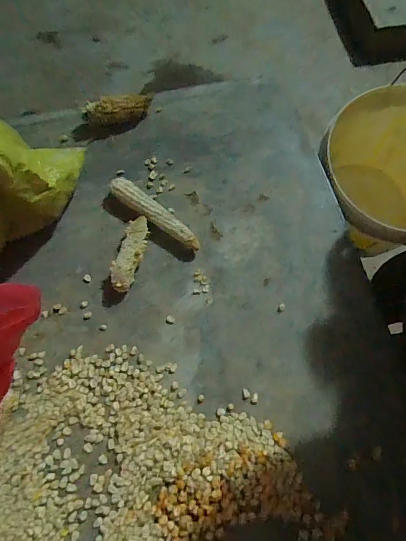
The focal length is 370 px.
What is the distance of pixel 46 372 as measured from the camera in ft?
1.64

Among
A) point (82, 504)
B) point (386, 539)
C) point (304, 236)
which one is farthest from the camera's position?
point (304, 236)

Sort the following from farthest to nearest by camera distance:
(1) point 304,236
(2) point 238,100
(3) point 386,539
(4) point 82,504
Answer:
(2) point 238,100 → (1) point 304,236 → (4) point 82,504 → (3) point 386,539

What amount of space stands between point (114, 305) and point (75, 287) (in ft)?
0.22

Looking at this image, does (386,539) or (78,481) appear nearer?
(386,539)

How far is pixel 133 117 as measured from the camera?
62.8 centimetres

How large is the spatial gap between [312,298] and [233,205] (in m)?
0.19

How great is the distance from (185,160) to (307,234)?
236 mm

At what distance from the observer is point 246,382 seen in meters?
0.47

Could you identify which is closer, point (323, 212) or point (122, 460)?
point (122, 460)

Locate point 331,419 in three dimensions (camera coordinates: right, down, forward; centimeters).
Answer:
(15.5, 17.8, 44.5)

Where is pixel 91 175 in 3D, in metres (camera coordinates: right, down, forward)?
(-0.183, -0.157, 0.603)

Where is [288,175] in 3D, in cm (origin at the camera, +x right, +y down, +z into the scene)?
(13.9, -15.6, 58.4)

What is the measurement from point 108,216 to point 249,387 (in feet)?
1.08

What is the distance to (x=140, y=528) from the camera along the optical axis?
1.404 feet

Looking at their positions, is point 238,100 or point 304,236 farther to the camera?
point 238,100

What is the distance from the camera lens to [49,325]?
1.713 feet

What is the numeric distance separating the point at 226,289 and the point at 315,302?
12.4 centimetres

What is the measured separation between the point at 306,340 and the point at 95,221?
1.190ft

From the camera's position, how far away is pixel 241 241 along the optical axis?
21.15 inches

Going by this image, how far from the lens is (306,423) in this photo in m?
0.45

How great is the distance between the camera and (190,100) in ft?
2.10

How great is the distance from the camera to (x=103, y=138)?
24.87 inches
